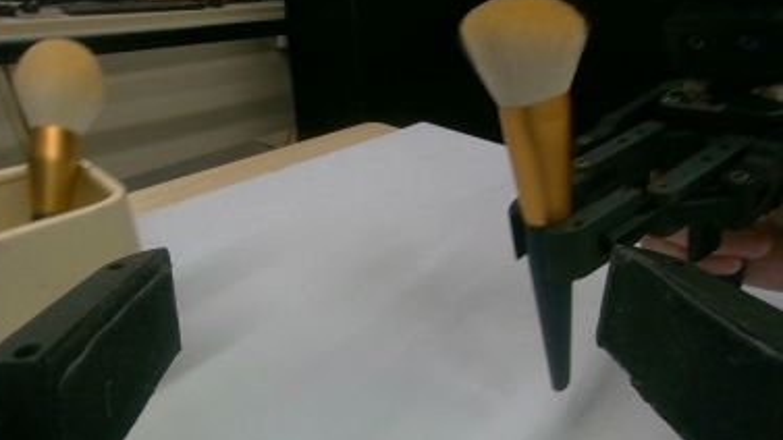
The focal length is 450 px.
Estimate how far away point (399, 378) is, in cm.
26.5
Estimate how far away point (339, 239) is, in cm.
39.6
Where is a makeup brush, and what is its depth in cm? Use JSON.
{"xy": [57, 75], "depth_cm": 22.9}
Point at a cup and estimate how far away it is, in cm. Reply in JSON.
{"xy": [11, 260], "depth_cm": 19.3}
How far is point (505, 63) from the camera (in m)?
0.137
